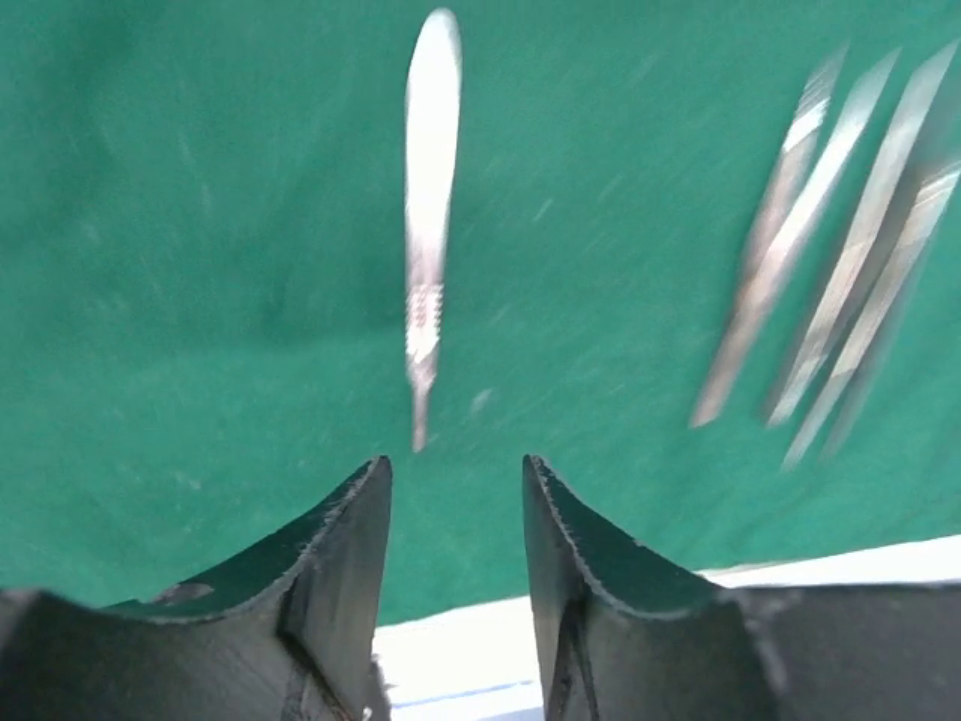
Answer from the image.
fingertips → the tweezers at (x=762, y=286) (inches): 5
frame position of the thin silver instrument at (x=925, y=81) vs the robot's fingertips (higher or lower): higher
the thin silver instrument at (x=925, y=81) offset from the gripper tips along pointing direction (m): 0.09
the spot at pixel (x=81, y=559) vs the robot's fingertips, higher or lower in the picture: lower
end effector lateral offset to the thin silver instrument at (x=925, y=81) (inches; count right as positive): 5
